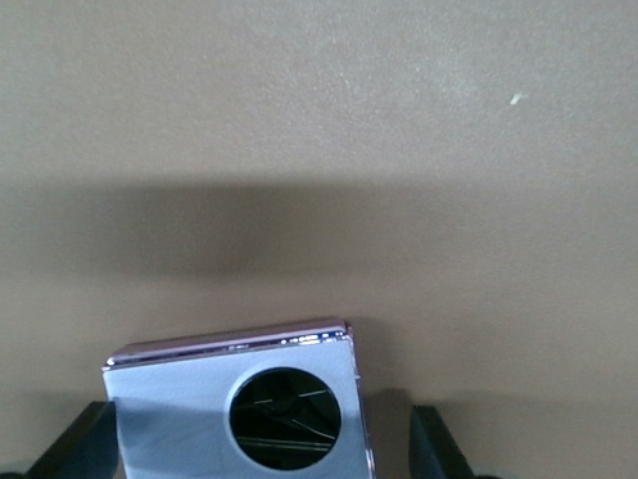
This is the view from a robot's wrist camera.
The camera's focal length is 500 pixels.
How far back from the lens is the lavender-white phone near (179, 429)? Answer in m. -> The lavender-white phone near (179, 429) sits about 0.142 m away.
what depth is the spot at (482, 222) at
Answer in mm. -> The spot at (482, 222) sits about 148 mm away.
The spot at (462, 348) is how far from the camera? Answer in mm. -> Close to 155 mm.
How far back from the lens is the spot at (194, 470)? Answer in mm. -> The camera is 144 mm from the spot at (194, 470).
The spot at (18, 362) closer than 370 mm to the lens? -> yes
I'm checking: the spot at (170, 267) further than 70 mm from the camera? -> yes
